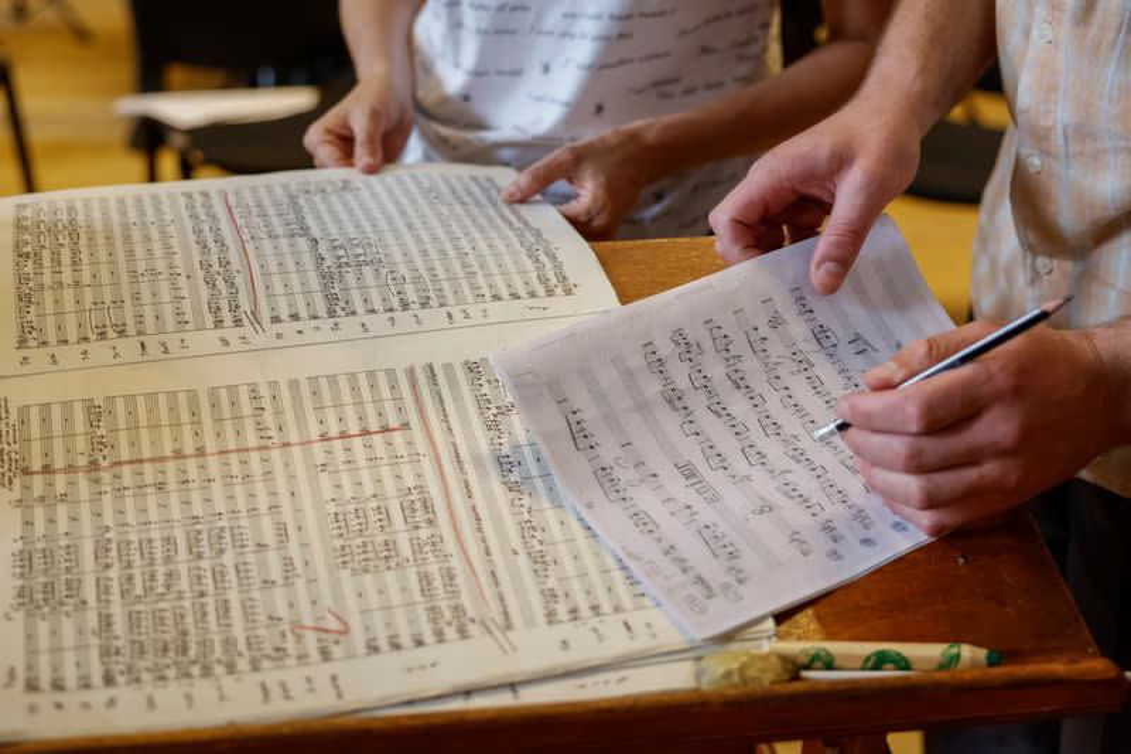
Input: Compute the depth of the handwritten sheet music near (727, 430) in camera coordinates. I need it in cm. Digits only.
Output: 111.5
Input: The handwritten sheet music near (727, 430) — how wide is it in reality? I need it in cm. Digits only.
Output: 20.4
